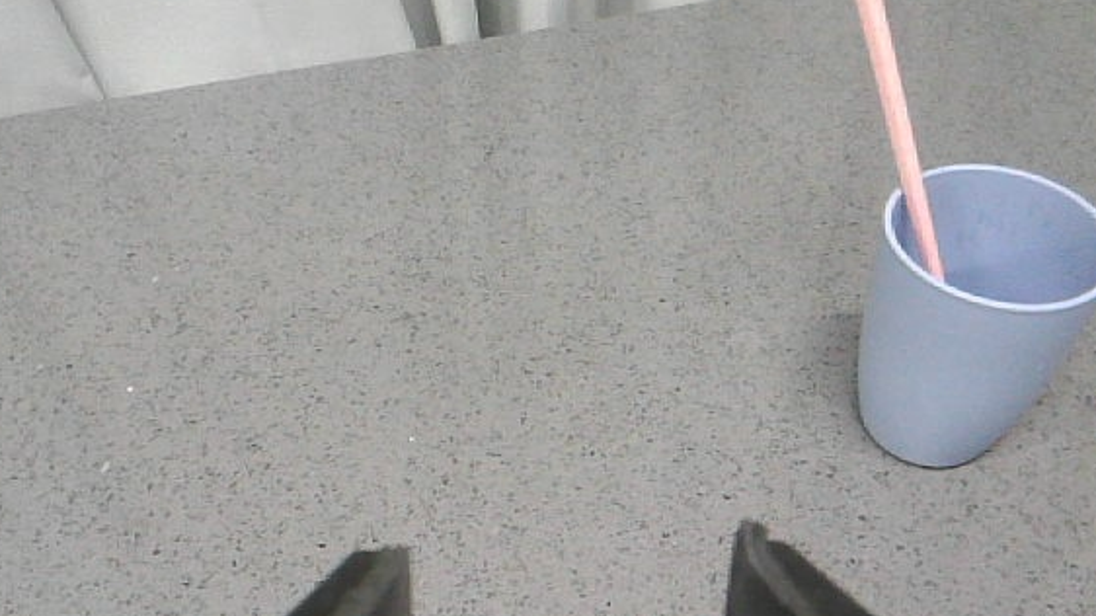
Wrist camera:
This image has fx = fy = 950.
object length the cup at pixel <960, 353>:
11.7 centimetres
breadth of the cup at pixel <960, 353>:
7.3 centimetres
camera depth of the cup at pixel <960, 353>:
33.2 centimetres
